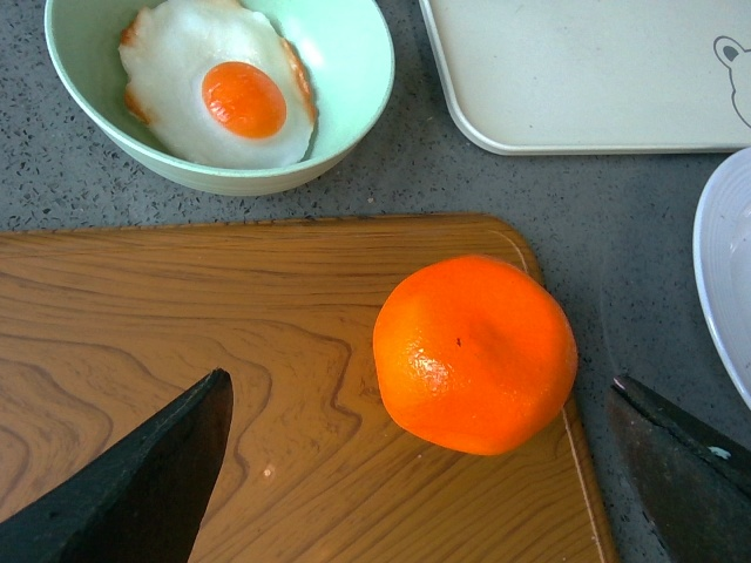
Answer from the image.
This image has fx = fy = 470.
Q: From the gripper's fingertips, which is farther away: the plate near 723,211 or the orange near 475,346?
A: The plate.
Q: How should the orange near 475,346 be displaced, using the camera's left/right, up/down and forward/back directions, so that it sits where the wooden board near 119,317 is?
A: 13.0cm to the left, 0.7cm up, 3.0cm forward.
